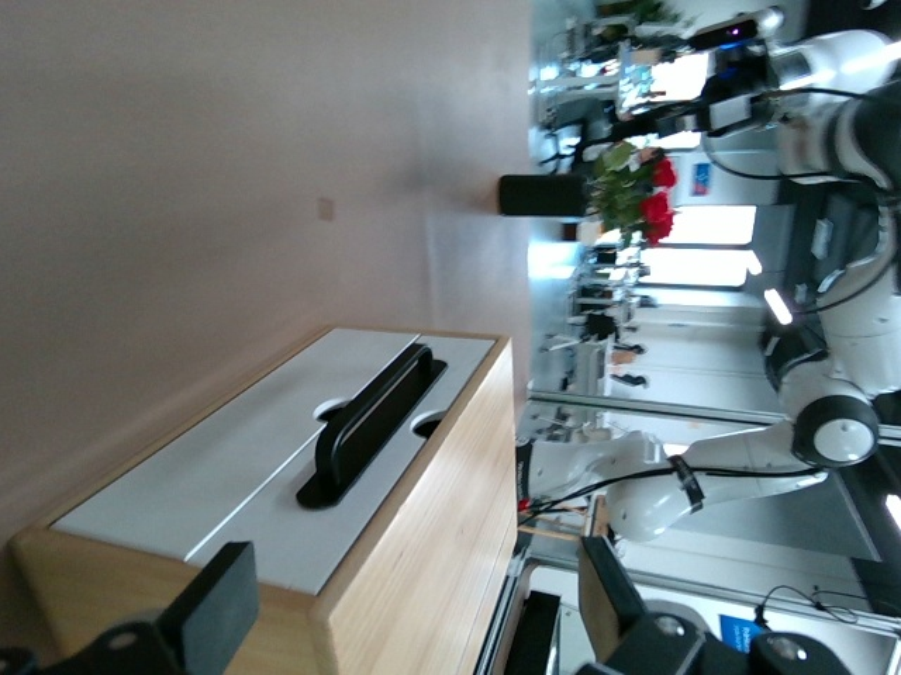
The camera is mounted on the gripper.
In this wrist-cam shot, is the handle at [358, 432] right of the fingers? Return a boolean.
false

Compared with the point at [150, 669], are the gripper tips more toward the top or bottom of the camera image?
top

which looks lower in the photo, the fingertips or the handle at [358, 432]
the fingertips

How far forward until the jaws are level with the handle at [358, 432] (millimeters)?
201 mm

